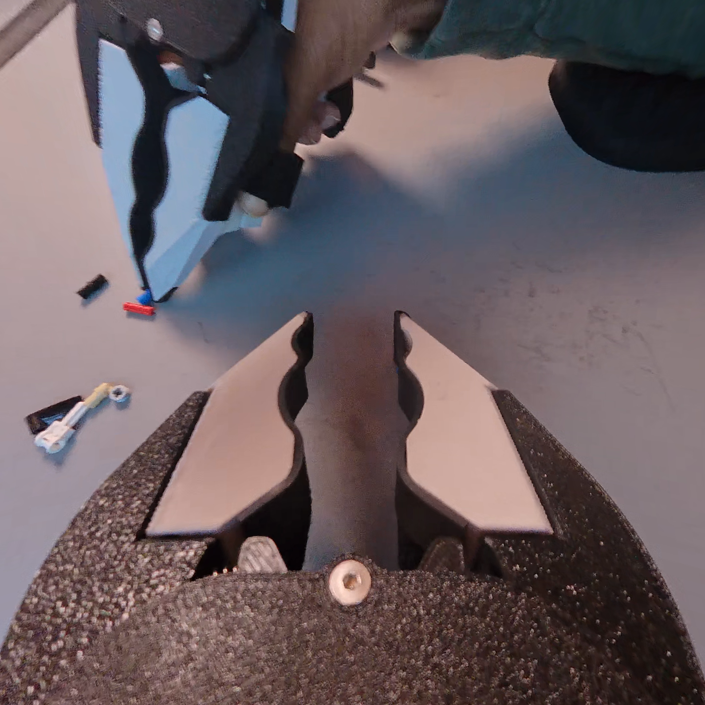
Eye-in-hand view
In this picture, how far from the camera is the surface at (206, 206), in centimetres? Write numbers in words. Fifteen centimetres.
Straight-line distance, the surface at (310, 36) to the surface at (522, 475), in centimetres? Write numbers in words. Seventeen centimetres.
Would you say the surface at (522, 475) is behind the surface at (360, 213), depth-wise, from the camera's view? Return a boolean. False
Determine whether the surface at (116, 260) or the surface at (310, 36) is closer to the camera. The surface at (310, 36).
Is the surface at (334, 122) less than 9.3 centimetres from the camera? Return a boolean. False
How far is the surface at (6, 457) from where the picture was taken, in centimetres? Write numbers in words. Sixteen centimetres.
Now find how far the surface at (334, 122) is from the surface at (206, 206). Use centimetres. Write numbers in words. Nine centimetres.
